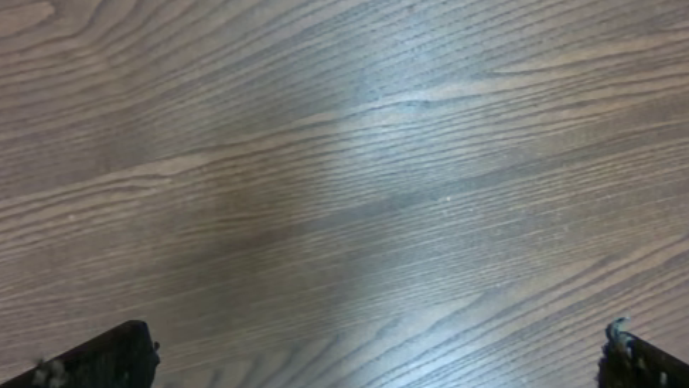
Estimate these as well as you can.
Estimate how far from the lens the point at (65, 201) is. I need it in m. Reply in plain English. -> The photo places the point at (65, 201) at a depth of 0.345 m.
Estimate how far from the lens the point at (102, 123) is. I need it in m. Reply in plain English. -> The photo places the point at (102, 123) at a depth of 0.338 m.
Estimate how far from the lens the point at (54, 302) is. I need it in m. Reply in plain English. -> The photo places the point at (54, 302) at a depth of 0.353 m.
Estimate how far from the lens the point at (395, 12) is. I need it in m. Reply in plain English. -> The photo places the point at (395, 12) at a depth of 0.330 m.
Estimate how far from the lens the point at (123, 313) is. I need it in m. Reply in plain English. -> The photo places the point at (123, 313) at a depth of 0.354 m.
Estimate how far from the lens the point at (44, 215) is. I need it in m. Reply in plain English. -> The photo places the point at (44, 215) at a depth of 0.346 m.
